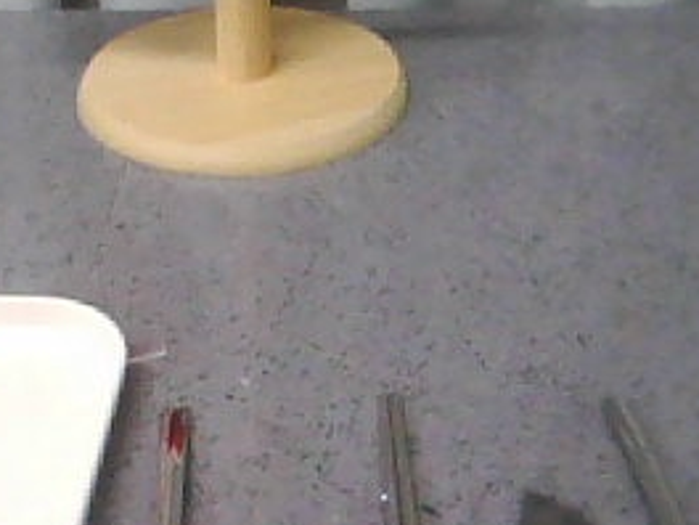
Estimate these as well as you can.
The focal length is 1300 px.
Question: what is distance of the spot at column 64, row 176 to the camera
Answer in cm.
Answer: approximately 53.0 centimetres

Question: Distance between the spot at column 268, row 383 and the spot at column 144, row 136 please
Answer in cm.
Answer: approximately 15.5 centimetres

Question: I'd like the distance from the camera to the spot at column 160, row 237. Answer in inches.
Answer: approximately 19.4 inches

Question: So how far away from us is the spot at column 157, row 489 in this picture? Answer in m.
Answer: approximately 0.383 metres

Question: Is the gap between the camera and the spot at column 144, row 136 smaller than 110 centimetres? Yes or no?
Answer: yes

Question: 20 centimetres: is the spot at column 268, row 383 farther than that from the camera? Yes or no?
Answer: yes

